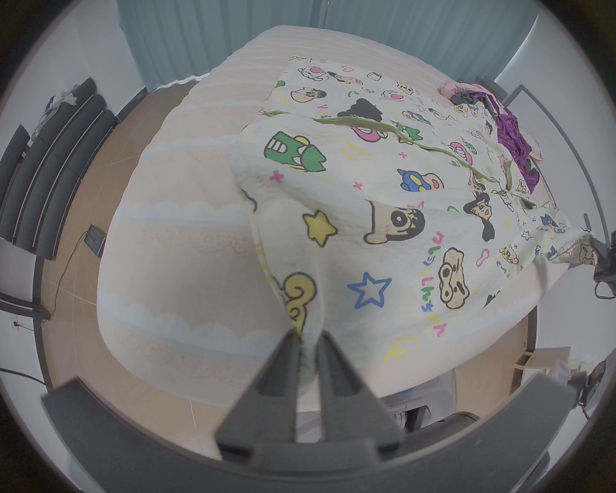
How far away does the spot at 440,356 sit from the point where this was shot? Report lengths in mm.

90 mm

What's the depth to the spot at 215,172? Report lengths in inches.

4.5 in

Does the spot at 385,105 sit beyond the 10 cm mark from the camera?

yes

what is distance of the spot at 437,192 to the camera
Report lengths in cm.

12.2 cm

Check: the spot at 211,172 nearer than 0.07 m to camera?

no

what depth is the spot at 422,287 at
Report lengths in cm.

10.2 cm

